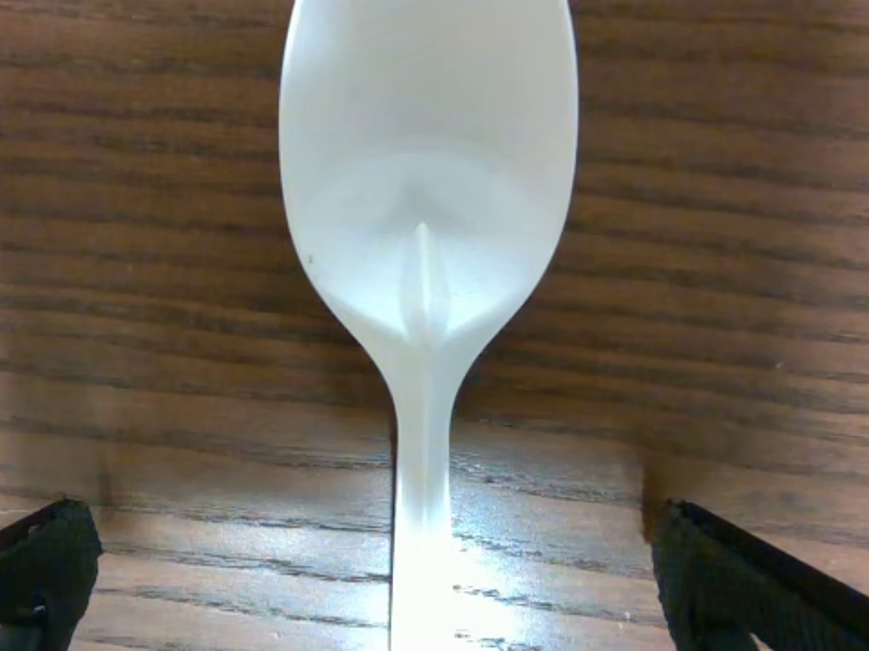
Query: Verify: TCP axis passes within 2 inches of the spoon. Answer yes or no.
Result: No
Query: I want to know how far the spoon is from the camera.
Result: 3.0 inches
